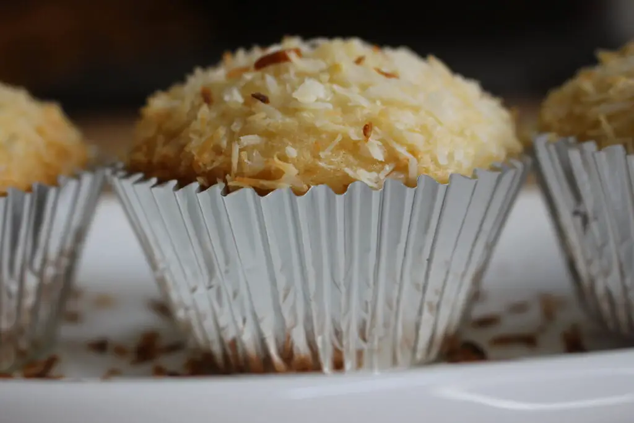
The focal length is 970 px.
How far back from the lens is the cupcake seen at (x=321, y=203), in cm? Leave out the unit.

14.9

For this image, determine the depth of the pleated foil liner seen at (x=320, y=266). Report lengths in cm. Leave out the unit.

15.5

Straight-line distance, the pleated foil liner seen at (x=320, y=266) to the foil liner rim seen at (x=220, y=186), in cm? Leave out the unit.

2.0

In this photo, does the golden brown cupcake crust seen at (x=320, y=121) lie less than 30 cm from the point the shot was taken from?

Yep.

